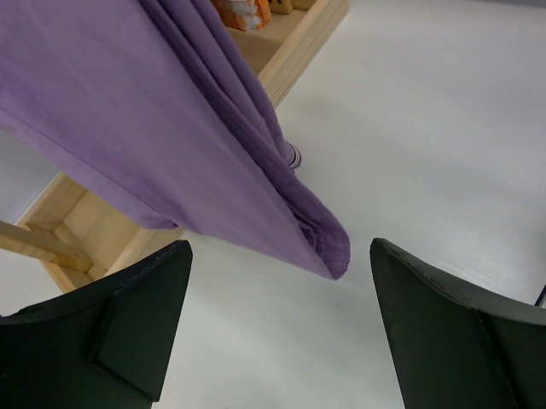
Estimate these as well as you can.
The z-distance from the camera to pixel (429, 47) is 430 mm.
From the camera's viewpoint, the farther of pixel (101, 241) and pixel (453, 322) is pixel (101, 241).
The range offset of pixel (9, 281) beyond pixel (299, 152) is 106 mm.
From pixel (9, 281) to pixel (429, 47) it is 723 mm.
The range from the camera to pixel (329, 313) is 337 mm.
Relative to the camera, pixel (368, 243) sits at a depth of 353 mm.
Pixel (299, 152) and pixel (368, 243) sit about 149 mm from each other.
